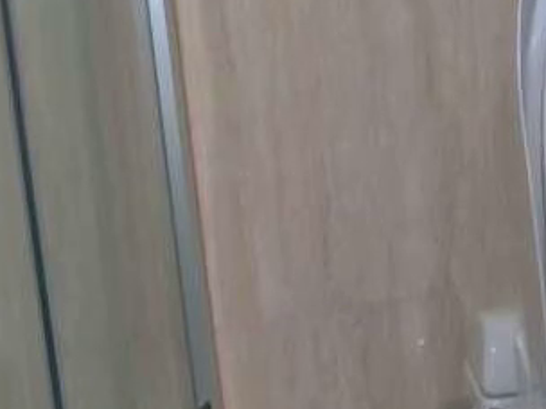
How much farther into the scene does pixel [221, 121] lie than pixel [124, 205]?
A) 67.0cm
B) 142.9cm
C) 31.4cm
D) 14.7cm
D
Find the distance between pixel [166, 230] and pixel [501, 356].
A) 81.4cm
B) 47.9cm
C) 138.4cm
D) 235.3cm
B
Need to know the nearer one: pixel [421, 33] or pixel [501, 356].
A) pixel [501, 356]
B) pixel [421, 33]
A
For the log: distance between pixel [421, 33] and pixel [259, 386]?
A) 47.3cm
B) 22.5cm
A
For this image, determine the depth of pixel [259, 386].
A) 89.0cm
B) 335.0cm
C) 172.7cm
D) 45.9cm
A
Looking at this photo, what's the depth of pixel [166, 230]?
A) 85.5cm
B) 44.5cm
A
